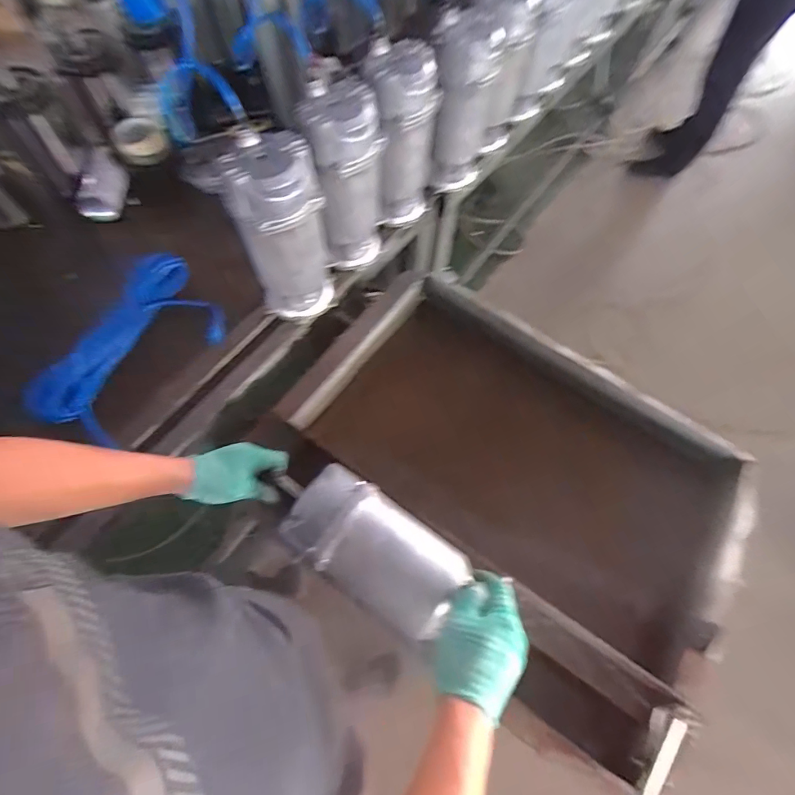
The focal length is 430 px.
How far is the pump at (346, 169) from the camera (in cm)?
79.1
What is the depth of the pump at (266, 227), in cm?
73.4
